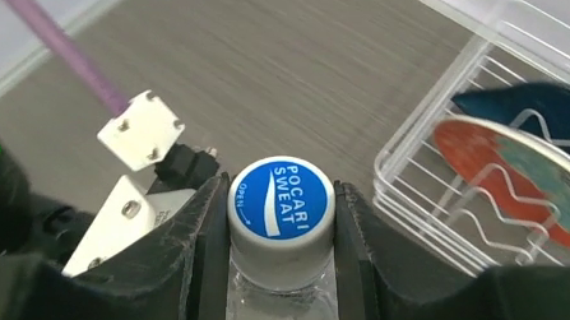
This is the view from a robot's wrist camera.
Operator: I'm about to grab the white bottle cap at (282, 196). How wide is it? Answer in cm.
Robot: 2.6 cm
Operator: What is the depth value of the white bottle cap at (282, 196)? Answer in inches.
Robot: Estimated at 5.2 in.
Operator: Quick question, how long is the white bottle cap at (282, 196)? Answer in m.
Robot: Looks like 0.038 m.
